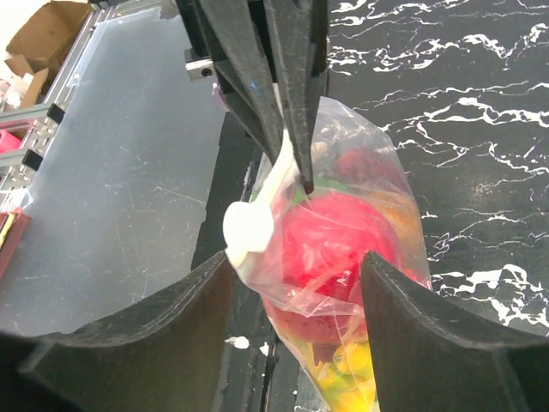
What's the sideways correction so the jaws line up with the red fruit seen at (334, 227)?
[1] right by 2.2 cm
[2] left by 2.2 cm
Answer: [1] right by 2.2 cm
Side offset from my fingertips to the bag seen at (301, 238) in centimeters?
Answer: right by 0.8 cm
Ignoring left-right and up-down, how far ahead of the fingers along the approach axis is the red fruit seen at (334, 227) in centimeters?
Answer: 1.4 cm
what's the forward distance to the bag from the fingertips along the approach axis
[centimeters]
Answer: 0.8 cm
